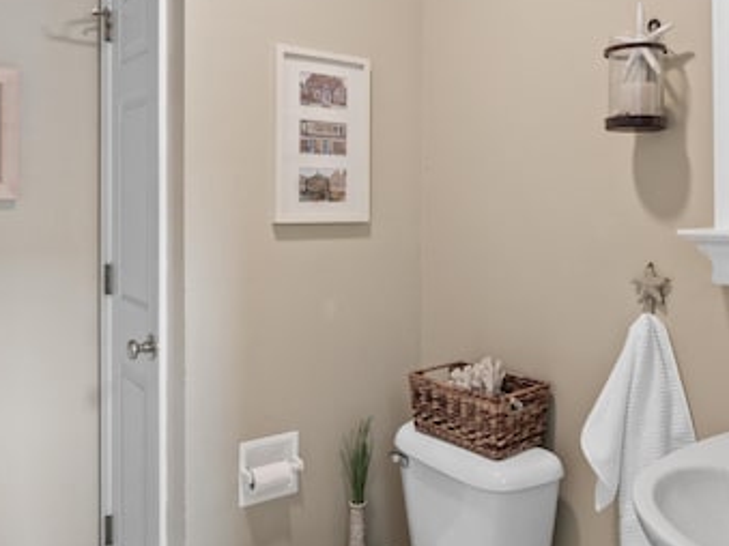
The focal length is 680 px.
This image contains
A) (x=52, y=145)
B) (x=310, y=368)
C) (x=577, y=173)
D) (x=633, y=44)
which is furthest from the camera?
(x=52, y=145)

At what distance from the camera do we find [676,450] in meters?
1.36

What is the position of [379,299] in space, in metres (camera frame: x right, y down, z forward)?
(0.06, 0.08, 2.10)

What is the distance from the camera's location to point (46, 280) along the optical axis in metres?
2.40

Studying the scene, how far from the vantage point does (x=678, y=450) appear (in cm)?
130

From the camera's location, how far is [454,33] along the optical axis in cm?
198

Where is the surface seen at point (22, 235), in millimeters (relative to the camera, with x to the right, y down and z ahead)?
(-1059, -129, 2346)

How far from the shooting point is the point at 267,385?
6.28 feet

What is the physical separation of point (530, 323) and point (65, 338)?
155 centimetres

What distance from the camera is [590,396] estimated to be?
1.64 meters

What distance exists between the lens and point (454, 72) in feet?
6.53

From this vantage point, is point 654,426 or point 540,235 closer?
point 654,426

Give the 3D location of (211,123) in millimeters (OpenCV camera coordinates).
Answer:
(-375, -382, 1775)

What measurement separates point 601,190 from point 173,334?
1.16m

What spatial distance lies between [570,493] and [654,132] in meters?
0.93

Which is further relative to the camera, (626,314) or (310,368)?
(310,368)

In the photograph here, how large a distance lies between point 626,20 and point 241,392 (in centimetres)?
134

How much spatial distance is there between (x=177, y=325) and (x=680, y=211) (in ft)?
4.17

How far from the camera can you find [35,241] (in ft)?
7.76

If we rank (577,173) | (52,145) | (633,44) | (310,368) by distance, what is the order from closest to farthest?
1. (633,44)
2. (577,173)
3. (310,368)
4. (52,145)

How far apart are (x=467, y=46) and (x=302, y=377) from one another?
106 centimetres

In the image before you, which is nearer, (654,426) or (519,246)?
(654,426)

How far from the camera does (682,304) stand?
55.3 inches
